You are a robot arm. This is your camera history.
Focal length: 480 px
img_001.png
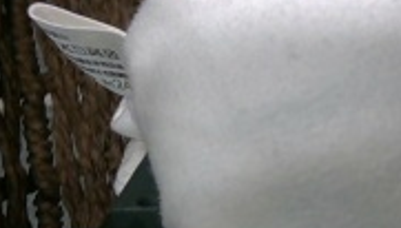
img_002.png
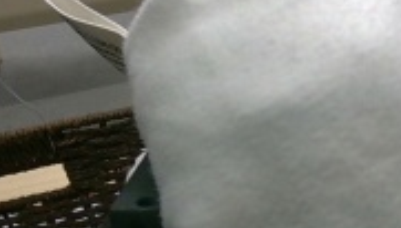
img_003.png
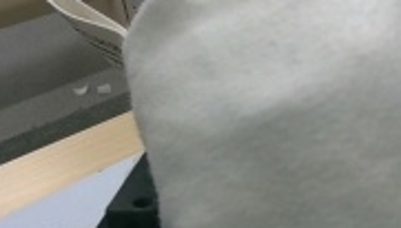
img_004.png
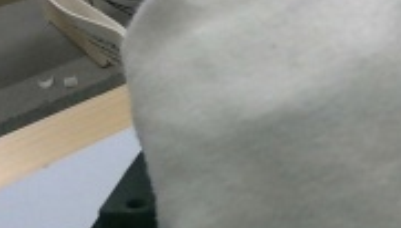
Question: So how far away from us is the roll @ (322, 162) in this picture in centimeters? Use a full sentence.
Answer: The roll @ (322, 162) has a depth from the camera of 5.5 centimeters.

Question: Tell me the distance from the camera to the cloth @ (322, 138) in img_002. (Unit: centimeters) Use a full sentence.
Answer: The distance from the camera to the cloth @ (322, 138) in img_002 is 5.7 centimeters.

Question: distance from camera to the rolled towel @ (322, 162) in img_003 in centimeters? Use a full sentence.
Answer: Relative to the camera, the rolled towel @ (322, 162) in img_003 sits at a depth of 5.7 centimeters.

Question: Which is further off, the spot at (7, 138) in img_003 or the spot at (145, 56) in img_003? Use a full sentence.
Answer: Checking the spot at (7, 138) in img_003 against the spot at (145, 56) in img_003, the farther from the camera turns out to be the spot at (7, 138) in img_003.

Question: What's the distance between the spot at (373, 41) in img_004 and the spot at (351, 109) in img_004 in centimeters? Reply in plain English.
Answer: Straight-line distance, the spot at (373, 41) in img_004 to the spot at (351, 109) in img_004: 0.8 centimeters.

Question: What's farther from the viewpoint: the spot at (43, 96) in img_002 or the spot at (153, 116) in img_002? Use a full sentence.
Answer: Of the pair the spot at (43, 96) in img_002 and the spot at (153, 116) in img_002, the one farther out is the spot at (43, 96) in img_002.

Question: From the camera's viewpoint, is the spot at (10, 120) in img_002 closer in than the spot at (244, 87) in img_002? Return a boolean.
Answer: false

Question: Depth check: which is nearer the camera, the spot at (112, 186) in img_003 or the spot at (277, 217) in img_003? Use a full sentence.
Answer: The nearer to the camera, of the spot at (112, 186) in img_003 and the spot at (277, 217) in img_003, is the spot at (277, 217) in img_003.

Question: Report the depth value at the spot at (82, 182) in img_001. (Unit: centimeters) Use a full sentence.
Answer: Looking through the camera, the spot at (82, 182) in img_001 is about 13.6 centimeters away.

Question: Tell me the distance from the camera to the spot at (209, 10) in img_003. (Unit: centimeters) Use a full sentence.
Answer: The estimated depth of the spot at (209, 10) in img_003 from the camera is 6.4 centimeters.

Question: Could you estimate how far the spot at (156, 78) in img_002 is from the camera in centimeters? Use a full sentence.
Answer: The camera depth at the spot at (156, 78) in img_002 is 6.9 centimeters.

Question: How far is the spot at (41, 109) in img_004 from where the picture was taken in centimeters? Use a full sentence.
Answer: Along the camera's viewing axis, the spot at (41, 109) in img_004 is 177.9 centimeters out.

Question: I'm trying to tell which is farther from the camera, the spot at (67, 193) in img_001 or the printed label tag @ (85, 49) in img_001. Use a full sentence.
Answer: Out of the spot at (67, 193) in img_001 and the printed label tag @ (85, 49) in img_001, the one further from the camera is the spot at (67, 193) in img_001.

